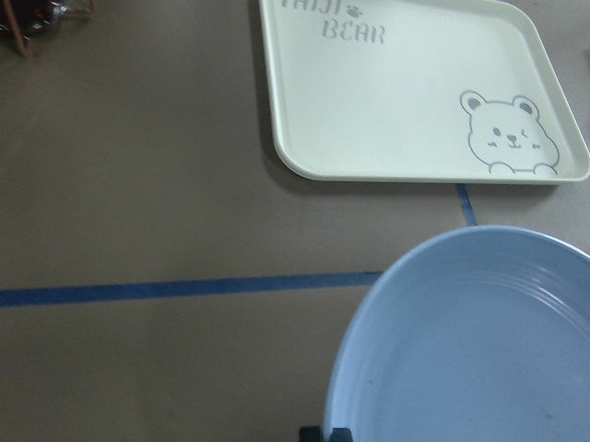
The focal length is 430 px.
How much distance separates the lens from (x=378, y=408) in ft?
0.649

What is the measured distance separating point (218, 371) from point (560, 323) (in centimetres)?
18.6

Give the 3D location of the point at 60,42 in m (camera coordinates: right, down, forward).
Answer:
(-0.157, -0.121, 0.284)

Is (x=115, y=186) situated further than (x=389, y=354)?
Yes

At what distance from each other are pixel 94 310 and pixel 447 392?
0.187 meters

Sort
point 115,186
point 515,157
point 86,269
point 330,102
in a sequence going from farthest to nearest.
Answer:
point 515,157
point 330,102
point 115,186
point 86,269

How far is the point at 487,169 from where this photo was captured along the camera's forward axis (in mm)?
353

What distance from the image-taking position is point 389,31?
1.249 feet

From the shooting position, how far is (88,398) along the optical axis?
0.215 metres

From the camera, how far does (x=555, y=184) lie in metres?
0.376

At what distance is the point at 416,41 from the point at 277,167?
19.6cm

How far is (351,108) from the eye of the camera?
33.4 cm

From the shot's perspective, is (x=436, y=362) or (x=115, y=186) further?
(x=115, y=186)

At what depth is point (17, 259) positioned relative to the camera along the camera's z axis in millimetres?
229

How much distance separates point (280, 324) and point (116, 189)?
0.128 m

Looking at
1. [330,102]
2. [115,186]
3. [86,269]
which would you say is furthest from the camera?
[330,102]

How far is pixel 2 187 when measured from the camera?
0.240m

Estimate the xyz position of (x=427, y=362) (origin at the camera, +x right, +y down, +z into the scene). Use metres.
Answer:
(0.065, 0.068, 0.211)

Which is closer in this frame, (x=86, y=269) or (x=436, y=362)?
(x=436, y=362)

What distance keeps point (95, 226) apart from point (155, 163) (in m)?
0.054

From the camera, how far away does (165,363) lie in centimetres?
23.1

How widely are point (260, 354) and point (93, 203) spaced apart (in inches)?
5.18

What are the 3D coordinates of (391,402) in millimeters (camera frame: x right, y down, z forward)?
(45, 85, 202)
